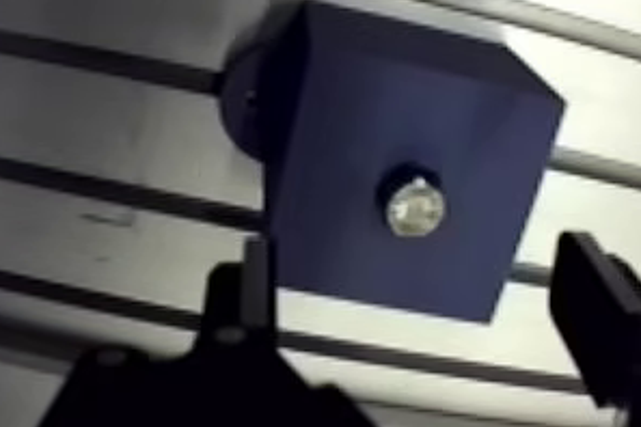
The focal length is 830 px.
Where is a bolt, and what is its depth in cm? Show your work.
Pixel: (415, 210)
Opposite edges: (392, 232), (437, 188)
Size in pixels = sqrt((437 - 392)^2 + (232 - 188)^2) = 63 px
Actual size: about 1.7 cm
Distance from the camera = focal length * actual size / size in pixels = 830 * 1.7 / 63 = 22.4 cm
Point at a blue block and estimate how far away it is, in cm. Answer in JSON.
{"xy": [411, 162], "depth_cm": 22.9}
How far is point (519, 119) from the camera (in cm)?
22.4
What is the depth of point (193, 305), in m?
0.33
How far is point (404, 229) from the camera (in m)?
0.23
